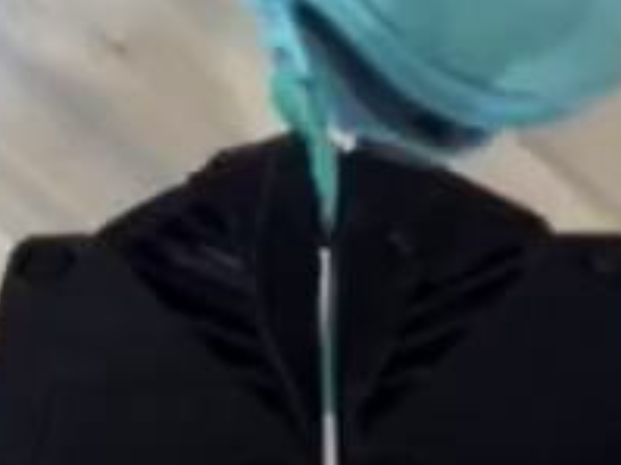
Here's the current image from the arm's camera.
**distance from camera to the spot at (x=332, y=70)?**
~0.215 m.

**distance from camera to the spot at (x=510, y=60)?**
~0.218 m.

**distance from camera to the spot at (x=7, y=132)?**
~0.384 m.

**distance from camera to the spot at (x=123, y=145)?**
~0.370 m.

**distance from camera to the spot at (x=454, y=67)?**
~0.216 m.

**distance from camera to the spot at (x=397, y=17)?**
~0.210 m.

